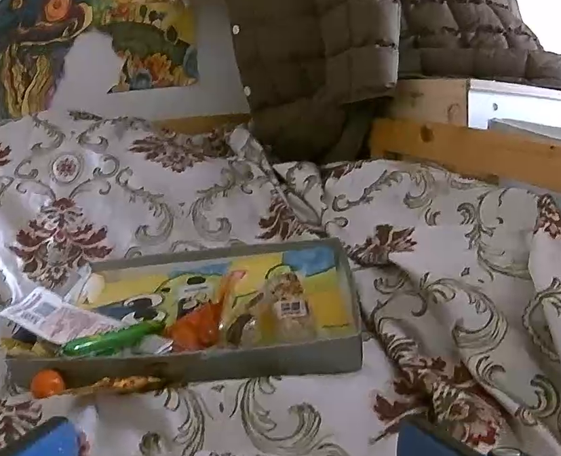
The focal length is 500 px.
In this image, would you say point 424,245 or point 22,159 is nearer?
point 424,245

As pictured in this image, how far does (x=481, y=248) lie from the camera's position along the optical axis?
48.4 centimetres

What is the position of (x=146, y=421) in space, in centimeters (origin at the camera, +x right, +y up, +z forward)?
(-10.9, -15.7, 37.8)

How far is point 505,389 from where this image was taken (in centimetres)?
35.1

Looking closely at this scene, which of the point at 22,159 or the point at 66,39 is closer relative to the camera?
the point at 22,159

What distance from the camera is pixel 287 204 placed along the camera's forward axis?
83.3 centimetres

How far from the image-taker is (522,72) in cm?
82.1

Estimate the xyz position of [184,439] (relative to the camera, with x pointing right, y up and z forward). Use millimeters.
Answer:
(-73, -163, 361)

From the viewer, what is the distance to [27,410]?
385 millimetres

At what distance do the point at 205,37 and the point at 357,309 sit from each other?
41.08 inches

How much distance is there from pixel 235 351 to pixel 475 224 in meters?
0.297

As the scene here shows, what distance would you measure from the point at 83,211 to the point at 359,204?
1.430 ft

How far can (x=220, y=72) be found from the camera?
131.9cm

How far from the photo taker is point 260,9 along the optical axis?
3.202 feet

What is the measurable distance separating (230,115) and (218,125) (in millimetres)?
56

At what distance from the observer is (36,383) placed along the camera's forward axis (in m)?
0.418

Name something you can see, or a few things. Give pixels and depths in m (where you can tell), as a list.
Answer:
- brown quilted jacket [334,6]: 0.849 m
- small orange ball-shaped snack [47,384]: 0.417 m
- flat orange wrapper [123,384]: 0.393 m
- shallow grey tray [340,271]
- crumpled floral bedspread [503,271]: 0.439 m

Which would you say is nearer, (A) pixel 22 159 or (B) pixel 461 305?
(B) pixel 461 305
